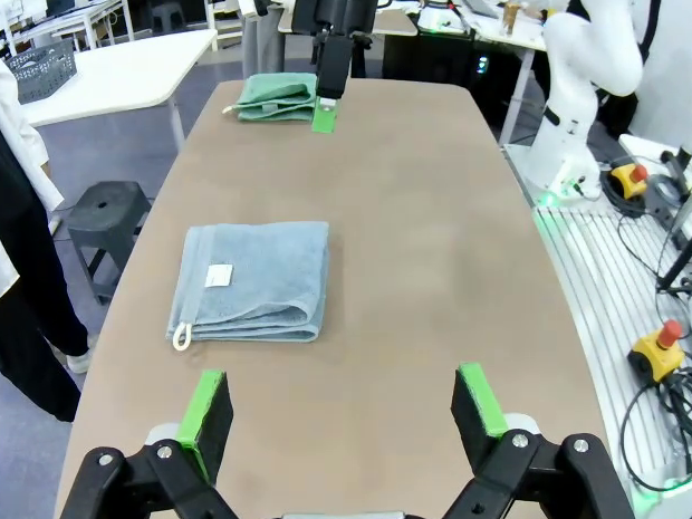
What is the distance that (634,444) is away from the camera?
1.561ft

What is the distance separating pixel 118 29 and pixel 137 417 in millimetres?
4152

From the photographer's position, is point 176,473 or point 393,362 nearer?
point 176,473

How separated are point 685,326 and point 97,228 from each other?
1.690 metres

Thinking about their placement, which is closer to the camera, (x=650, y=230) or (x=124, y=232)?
(x=650, y=230)

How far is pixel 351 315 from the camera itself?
0.468m

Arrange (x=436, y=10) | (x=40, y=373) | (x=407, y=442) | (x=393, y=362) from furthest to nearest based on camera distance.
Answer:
(x=436, y=10)
(x=40, y=373)
(x=393, y=362)
(x=407, y=442)

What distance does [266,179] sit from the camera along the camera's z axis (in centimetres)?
63.2

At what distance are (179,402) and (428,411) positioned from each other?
26.0cm

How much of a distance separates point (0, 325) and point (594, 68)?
129.7cm

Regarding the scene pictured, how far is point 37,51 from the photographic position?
94.4cm

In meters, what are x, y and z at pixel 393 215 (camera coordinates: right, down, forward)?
(0.069, -0.063, 0.584)

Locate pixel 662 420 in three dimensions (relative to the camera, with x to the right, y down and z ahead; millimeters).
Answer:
(539, 269, 496)

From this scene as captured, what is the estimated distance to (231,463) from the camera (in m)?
0.346

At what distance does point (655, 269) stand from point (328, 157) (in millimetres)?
756

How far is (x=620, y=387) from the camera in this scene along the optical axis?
546 millimetres

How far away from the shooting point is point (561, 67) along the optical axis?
0.690 metres

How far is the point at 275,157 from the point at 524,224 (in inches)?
16.63

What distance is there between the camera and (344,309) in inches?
18.61

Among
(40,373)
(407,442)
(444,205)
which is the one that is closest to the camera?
(407,442)

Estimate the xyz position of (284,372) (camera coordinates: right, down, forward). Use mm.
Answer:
(-66, 120, 416)

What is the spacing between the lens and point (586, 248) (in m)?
0.753

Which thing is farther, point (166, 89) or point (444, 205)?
point (166, 89)
